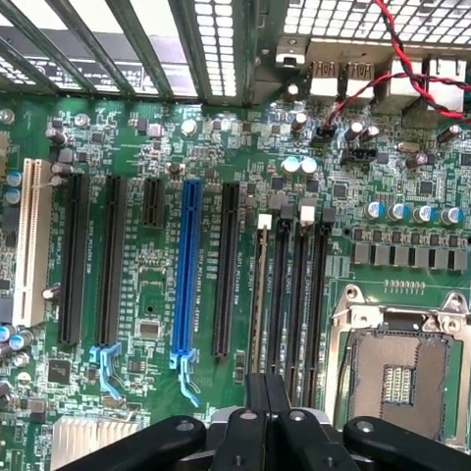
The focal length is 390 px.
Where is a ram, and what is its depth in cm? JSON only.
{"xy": [262, 293], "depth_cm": 20.7}
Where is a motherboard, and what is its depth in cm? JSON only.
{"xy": [149, 392], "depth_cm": 20.9}
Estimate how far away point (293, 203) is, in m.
0.208
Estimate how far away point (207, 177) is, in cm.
20.9
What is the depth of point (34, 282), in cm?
19.8
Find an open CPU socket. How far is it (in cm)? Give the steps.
Location: (402, 373)
Edge pixels: (329, 360), (470, 370)
Span in the image = √((470 - 329)² + (370 - 360)²) = 141 px
Physical span ≈ 7.6 cm
Distance = focal length · physical span / span in the image = 390 · 7.6 / 141 = 21.0 cm
